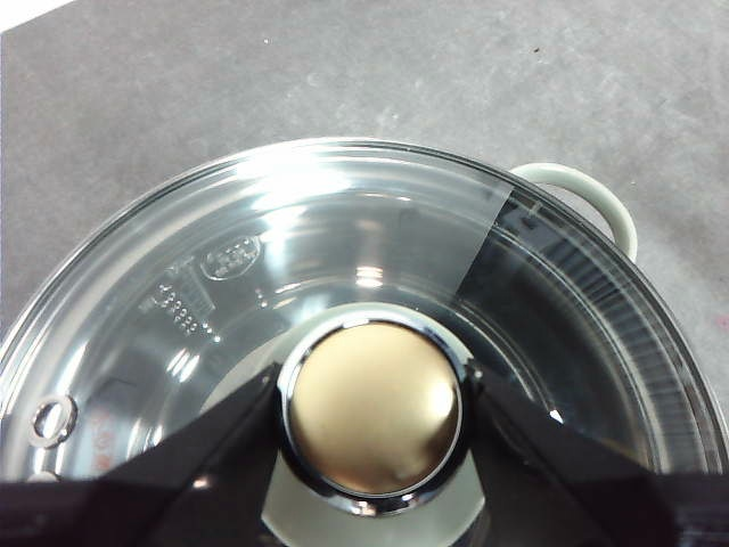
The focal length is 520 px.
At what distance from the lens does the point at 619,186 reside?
387 mm

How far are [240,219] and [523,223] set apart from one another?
118mm

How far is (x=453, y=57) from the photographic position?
1.425ft

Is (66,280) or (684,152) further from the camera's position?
(684,152)

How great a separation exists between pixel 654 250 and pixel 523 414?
12.52 inches

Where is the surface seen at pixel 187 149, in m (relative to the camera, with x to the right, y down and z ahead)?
(-0.136, -0.091, 0.380)

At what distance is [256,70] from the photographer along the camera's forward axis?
41.7cm

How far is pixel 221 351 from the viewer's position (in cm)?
22.3

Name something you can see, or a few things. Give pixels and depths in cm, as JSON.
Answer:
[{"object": "knob", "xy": [370, 411], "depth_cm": 10.6}]

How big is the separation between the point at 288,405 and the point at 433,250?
13.7cm

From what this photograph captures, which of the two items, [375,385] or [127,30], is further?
[127,30]

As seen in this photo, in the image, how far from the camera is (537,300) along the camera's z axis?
8.93 inches

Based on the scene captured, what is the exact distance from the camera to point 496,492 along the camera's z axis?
10.1 cm

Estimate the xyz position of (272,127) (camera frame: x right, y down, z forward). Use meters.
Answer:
(-0.076, -0.112, 0.393)

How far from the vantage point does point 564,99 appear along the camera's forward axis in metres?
0.42

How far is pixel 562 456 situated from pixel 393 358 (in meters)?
0.04

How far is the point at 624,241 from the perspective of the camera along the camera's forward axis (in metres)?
0.23

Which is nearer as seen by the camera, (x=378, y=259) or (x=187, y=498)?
(x=187, y=498)
